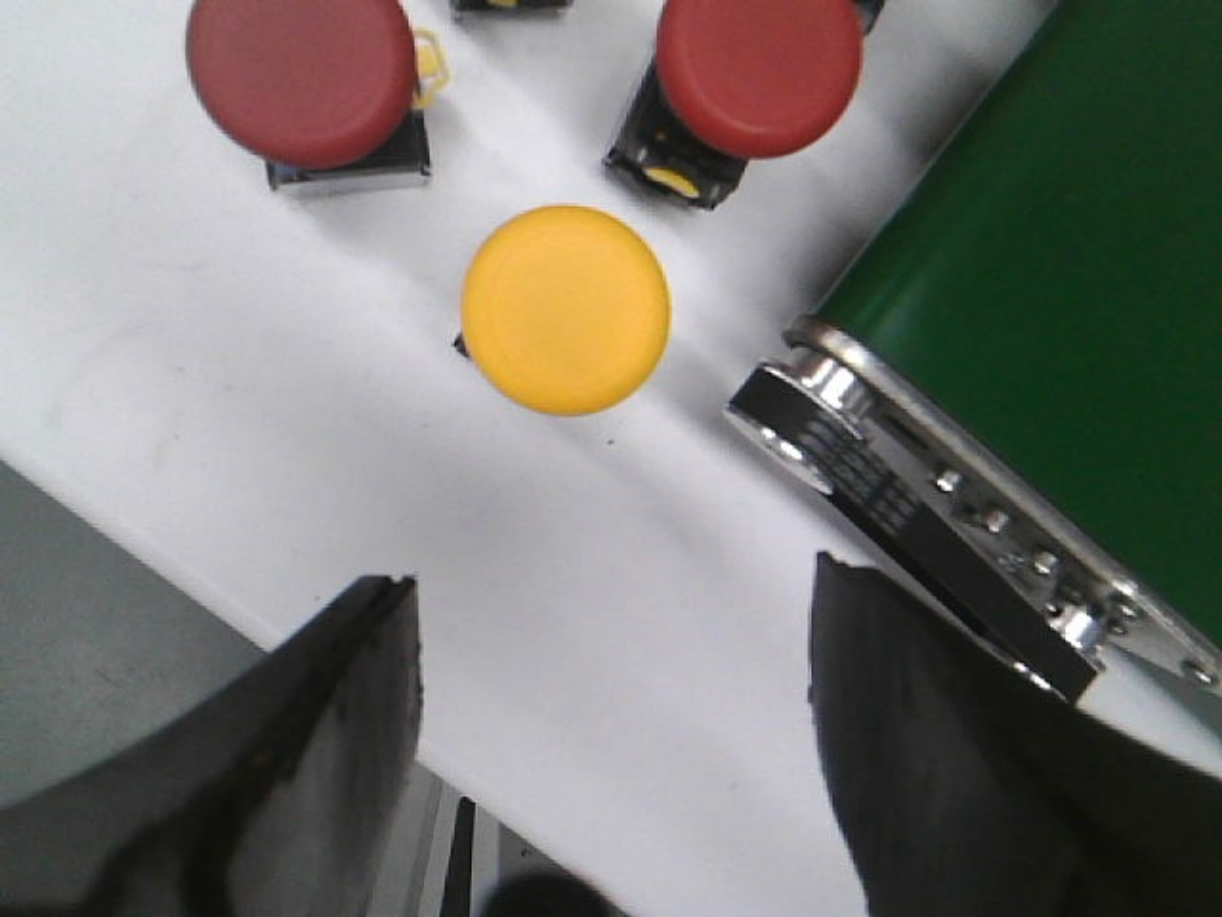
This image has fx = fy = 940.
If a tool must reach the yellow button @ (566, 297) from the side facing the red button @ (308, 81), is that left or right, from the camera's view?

left

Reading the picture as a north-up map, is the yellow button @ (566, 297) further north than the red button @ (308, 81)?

no

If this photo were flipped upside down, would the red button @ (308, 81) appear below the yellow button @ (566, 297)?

yes

